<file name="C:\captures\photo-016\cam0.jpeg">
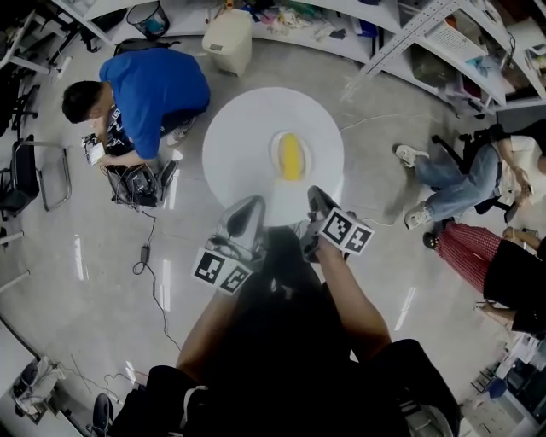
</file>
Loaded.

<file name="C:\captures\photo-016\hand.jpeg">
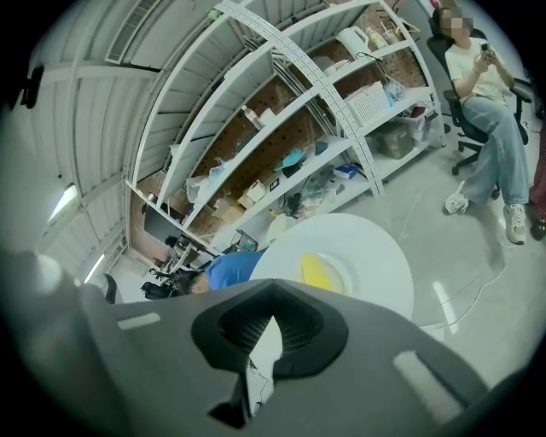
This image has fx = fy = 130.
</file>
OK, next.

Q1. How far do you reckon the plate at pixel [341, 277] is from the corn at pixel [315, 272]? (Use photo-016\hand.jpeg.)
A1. Approx. 6.0 cm.

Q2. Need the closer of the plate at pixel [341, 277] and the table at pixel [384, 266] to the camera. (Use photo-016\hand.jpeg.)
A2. The table.

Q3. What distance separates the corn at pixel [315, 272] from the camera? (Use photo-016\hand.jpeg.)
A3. Approx. 27.1 cm.

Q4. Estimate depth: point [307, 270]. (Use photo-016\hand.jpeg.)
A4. Approx. 27.9 cm.

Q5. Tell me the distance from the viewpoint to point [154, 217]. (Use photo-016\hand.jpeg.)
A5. Approx. 166.9 cm.

